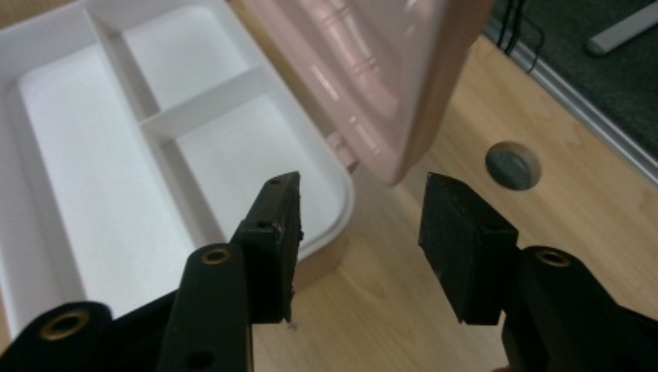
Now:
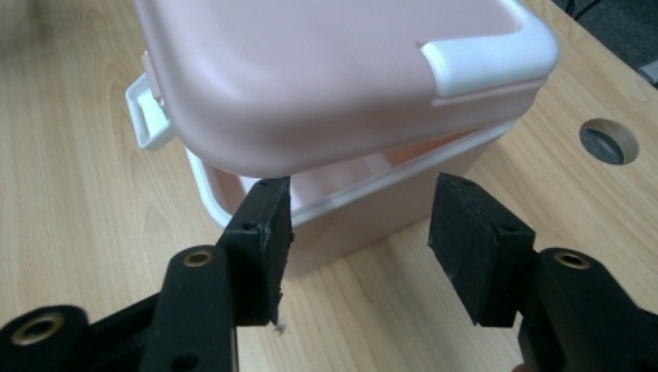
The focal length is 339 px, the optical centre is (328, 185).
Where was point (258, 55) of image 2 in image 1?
out of view
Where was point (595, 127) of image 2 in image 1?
[504, 149]
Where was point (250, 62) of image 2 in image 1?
out of view
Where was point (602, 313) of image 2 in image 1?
on the gripper
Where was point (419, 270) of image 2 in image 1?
[325, 327]
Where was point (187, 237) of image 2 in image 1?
hidden
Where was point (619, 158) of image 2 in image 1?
[525, 182]
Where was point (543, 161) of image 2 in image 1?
hidden
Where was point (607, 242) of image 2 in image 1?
hidden
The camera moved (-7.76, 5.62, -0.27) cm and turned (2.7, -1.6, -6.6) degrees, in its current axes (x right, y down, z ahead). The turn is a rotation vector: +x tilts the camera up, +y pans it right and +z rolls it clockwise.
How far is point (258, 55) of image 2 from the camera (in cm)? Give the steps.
In image 1: out of view, so can't triangulate
Depth ≈ 8.4 cm
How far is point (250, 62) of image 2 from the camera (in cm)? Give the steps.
In image 1: out of view, so can't triangulate
Depth ≈ 8.3 cm
